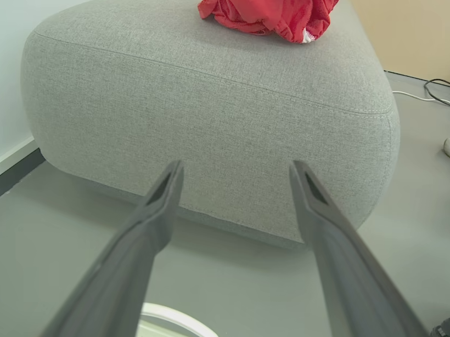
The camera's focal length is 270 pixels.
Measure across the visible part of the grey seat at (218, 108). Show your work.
Real span ~ 51.0 cm
Edges: (21, 79), (398, 135)
Apparent span = sqrt((398 - 21)**2 + (135 - 79)**2) = 381 px
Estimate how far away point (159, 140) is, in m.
0.352
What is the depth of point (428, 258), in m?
0.542
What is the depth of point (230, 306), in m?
0.424
